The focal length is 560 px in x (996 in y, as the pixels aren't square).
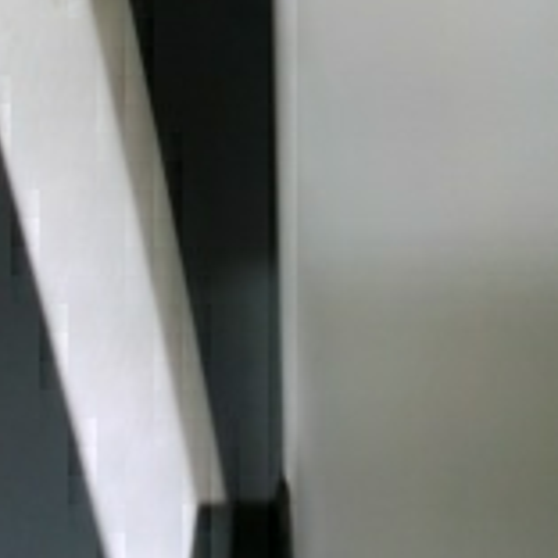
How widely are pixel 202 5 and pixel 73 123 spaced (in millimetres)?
30

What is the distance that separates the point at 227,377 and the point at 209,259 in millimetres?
19

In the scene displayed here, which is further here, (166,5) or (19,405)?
(19,405)

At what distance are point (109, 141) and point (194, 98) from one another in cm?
2.1

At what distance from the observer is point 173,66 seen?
0.12 metres

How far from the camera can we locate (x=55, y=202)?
0.11 meters

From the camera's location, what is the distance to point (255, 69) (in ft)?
0.40

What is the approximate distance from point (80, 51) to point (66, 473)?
69 millimetres

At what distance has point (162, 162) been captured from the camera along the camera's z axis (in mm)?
126

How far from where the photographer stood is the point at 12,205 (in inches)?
5.01

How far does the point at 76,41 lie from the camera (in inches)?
4.17

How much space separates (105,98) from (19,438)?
0.208 feet

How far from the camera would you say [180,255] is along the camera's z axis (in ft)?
0.44

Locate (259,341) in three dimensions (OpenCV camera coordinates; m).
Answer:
(-0.005, 0.009, 0.139)

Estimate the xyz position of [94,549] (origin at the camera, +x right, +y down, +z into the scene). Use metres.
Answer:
(-0.050, 0.041, 0.155)

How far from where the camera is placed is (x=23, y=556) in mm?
154

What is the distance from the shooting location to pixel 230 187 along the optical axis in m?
0.13

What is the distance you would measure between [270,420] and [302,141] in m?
0.04

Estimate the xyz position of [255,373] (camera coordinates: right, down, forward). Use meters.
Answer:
(-0.006, 0.013, 0.141)
